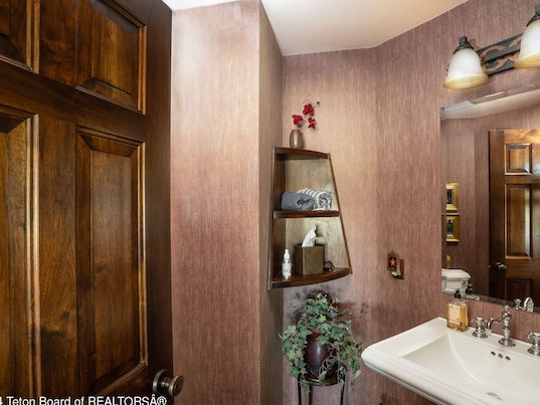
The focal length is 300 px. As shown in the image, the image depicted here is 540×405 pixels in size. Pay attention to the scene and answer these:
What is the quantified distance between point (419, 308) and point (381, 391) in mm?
566

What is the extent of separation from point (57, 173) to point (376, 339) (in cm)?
172

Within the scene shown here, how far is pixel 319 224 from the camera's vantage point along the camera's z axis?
1788 mm

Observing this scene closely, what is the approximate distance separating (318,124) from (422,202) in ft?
2.49

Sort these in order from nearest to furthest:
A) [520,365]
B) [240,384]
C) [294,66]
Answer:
[520,365], [240,384], [294,66]

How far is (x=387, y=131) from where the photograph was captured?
5.42ft

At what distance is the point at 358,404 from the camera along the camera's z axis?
5.67ft

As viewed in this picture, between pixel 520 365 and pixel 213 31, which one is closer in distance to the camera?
pixel 520 365

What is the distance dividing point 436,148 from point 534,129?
374 mm

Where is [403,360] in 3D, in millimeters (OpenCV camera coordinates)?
(472, 556, 1024)

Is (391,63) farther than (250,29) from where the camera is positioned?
Yes

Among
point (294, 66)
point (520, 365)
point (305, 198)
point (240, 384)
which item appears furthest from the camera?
point (294, 66)

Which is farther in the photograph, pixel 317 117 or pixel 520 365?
pixel 317 117

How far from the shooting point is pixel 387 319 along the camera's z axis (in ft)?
5.40

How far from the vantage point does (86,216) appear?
0.70 meters

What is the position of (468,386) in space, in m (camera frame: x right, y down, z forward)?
(0.60, 0.56, 0.87)

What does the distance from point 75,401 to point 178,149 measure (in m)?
0.97

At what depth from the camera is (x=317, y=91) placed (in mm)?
1815

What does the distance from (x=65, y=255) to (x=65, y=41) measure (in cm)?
45

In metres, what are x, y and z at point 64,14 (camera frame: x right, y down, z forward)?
(-0.43, -0.39, 0.66)

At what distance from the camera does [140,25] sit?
2.82 feet

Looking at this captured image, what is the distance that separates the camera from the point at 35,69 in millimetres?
603

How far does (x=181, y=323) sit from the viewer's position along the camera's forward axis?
4.46 ft
